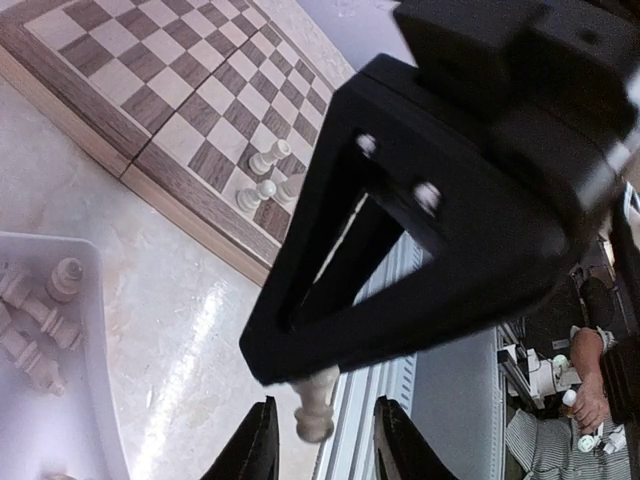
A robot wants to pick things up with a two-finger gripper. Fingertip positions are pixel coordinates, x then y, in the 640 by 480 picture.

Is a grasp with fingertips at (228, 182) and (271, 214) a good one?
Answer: Yes

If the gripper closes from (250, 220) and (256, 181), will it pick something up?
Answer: Yes

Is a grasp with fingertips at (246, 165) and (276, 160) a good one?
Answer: Yes

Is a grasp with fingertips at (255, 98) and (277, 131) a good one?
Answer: No

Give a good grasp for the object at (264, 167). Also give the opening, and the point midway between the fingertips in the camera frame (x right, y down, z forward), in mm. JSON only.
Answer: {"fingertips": [[249, 143], [275, 180]], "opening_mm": 34, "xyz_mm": [-44, -58, 257]}

